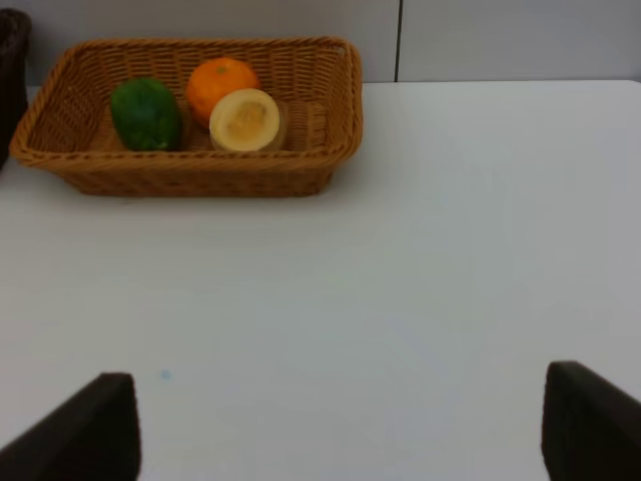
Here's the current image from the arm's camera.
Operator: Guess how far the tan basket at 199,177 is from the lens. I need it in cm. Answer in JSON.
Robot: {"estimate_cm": 50.1}
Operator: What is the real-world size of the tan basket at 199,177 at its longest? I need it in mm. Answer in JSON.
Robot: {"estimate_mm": 285}
